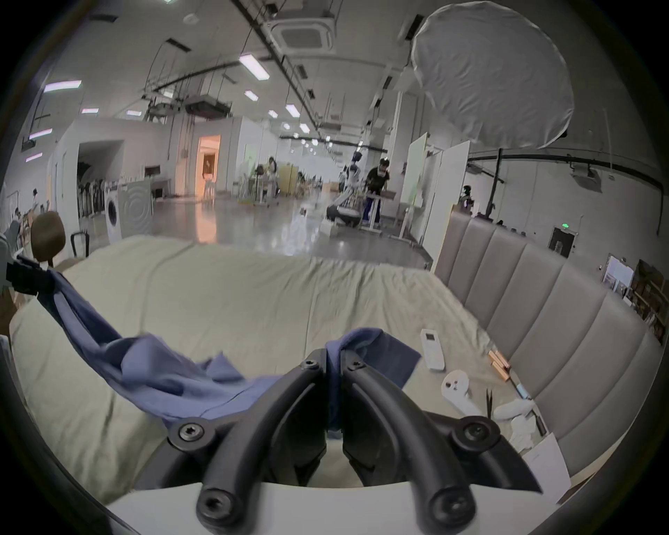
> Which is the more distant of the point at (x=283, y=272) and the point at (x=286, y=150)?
point at (x=286, y=150)
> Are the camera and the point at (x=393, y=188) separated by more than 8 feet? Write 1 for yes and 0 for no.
1
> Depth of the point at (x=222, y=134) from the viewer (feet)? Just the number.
17.3
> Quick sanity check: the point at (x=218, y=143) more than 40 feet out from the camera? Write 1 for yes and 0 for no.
0
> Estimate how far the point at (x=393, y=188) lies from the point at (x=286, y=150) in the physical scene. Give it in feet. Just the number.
13.7
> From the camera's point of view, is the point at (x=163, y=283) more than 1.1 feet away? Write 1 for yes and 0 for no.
1
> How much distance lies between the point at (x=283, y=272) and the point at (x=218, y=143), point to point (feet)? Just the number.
25.0
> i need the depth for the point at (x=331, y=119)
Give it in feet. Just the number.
20.1
